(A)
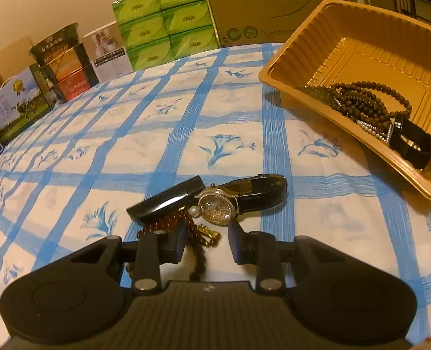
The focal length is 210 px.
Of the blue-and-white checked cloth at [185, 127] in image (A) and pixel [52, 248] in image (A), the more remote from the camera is the blue-and-white checked cloth at [185, 127] in image (A).
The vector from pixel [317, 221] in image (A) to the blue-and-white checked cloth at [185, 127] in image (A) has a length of 201 millimetres.
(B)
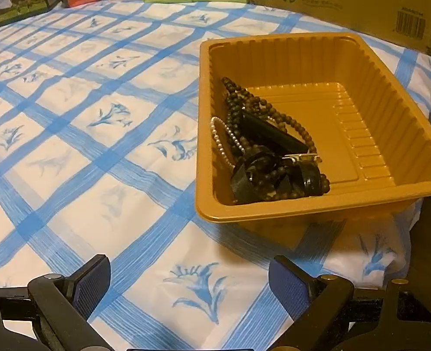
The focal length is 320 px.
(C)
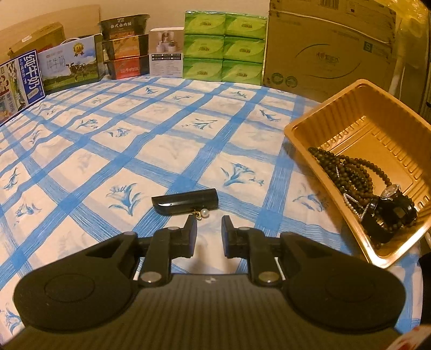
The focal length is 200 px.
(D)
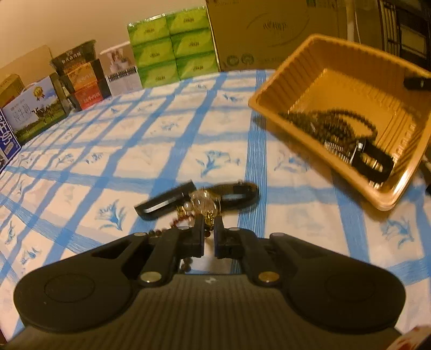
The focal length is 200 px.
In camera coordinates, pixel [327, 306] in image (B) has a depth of 76 millimetres.
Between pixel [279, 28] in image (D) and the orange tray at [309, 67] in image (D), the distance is 268 millimetres.
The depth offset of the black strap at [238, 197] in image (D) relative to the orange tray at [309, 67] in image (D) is -100 millimetres.
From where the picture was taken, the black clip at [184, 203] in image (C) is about 219 millimetres away.
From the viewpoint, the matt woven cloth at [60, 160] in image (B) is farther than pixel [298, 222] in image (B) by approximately 76 millimetres.
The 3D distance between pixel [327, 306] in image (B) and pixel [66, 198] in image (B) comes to 289 millimetres.
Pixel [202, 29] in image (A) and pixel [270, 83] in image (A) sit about 398 millimetres from each other.
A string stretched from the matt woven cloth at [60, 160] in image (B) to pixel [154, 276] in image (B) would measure 192 millimetres.
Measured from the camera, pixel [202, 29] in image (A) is 502 millimetres away.
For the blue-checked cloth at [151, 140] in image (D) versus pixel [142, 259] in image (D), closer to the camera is pixel [142, 259] in image (D).
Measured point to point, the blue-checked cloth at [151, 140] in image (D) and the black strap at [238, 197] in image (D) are 215 millimetres apart.
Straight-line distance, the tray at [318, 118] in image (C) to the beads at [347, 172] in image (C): 106 millimetres.
